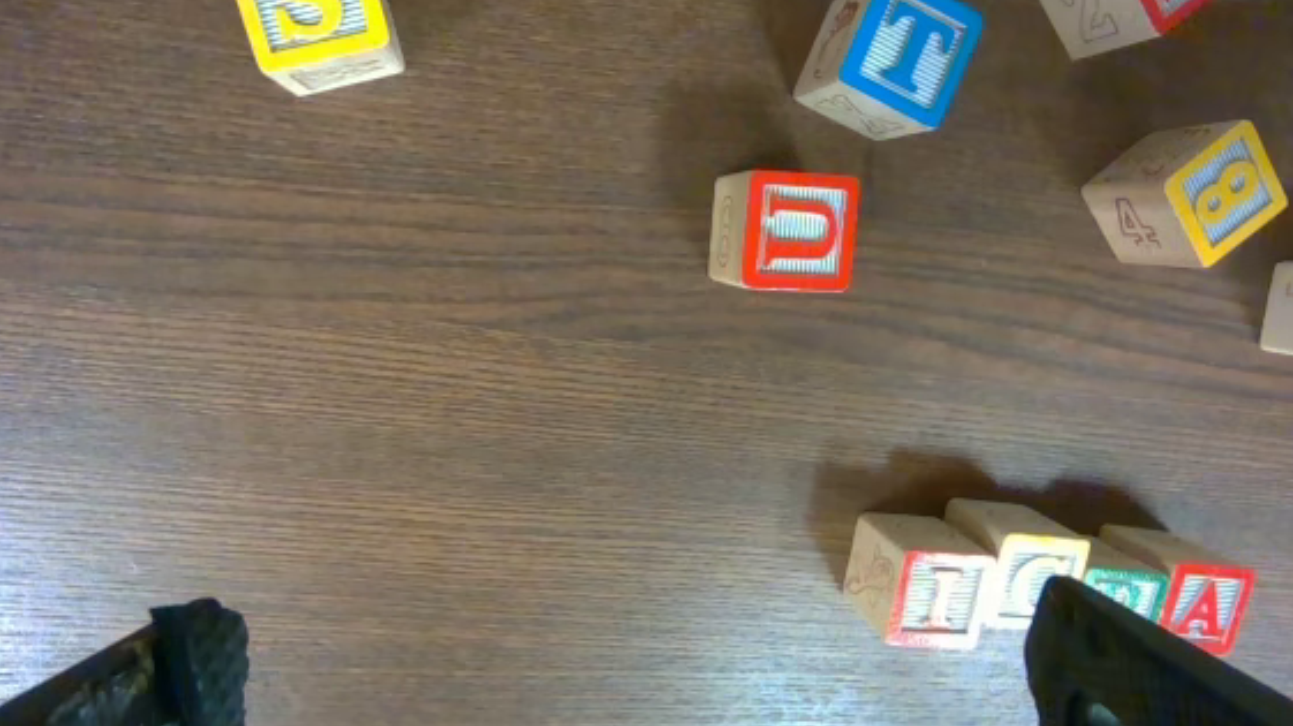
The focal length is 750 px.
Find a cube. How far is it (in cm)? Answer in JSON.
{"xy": [1183, 197], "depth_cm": 20.6}
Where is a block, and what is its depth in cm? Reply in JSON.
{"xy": [897, 38], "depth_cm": 18.6}
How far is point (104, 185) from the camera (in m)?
0.19
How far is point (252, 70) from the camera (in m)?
0.19
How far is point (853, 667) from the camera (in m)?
0.26
